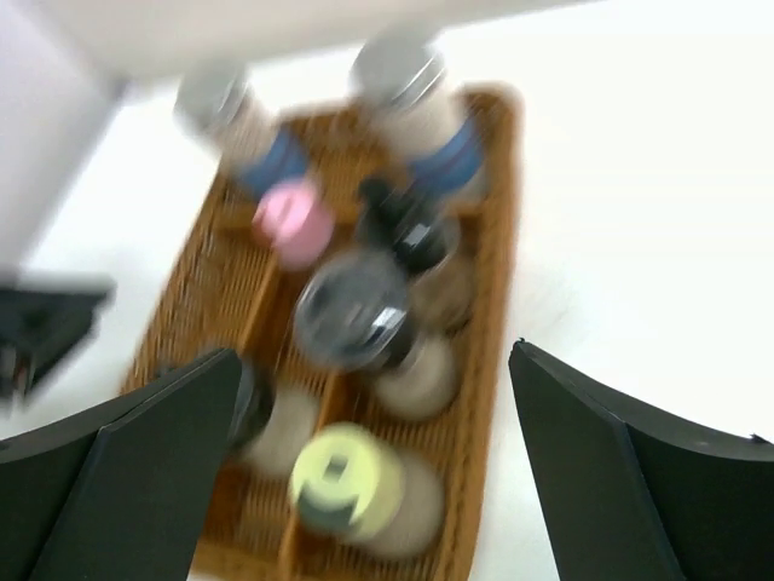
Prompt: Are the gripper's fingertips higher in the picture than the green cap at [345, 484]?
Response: yes

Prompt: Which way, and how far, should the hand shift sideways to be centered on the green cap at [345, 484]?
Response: left by 0.6 inches

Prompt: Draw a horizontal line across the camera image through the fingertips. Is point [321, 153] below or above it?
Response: above

